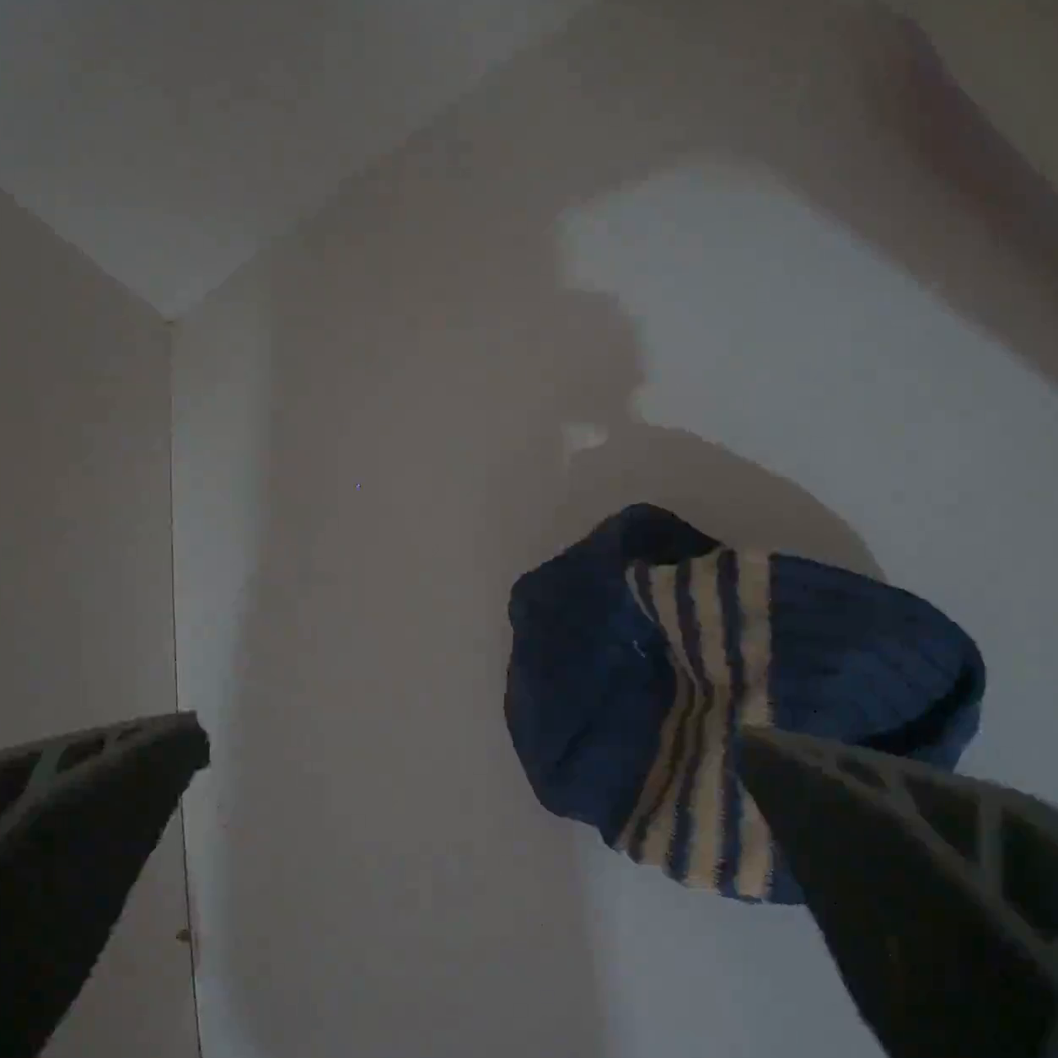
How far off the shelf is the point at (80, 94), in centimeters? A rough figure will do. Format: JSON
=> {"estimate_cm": 15}
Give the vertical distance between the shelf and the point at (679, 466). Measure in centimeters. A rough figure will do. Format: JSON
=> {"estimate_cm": 0}
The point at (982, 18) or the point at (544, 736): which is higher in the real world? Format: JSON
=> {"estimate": "point at (982, 18)"}
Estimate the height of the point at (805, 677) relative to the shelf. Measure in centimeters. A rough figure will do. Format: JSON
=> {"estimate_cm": 6}
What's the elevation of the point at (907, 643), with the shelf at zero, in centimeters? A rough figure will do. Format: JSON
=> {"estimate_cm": 5}
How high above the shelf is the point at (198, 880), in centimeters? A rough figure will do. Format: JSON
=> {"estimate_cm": 0}
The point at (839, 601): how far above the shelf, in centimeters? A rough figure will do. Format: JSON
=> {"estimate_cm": 6}
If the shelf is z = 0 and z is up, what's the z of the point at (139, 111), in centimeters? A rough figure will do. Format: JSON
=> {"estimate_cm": 12}
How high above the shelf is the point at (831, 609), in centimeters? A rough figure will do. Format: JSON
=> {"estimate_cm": 6}
